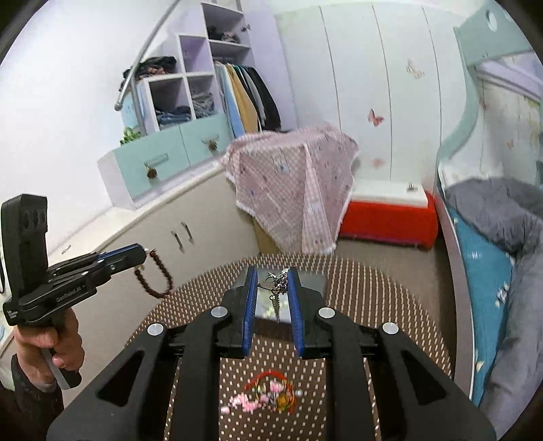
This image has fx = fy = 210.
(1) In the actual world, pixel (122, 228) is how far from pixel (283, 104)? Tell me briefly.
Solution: The real-world distance between pixel (122, 228) and pixel (283, 104) is approximately 1364 mm.
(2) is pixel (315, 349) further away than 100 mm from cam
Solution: no
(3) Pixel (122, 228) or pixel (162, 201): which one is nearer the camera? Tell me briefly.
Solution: Of pixel (122, 228) and pixel (162, 201), the shallower in depth is pixel (122, 228).
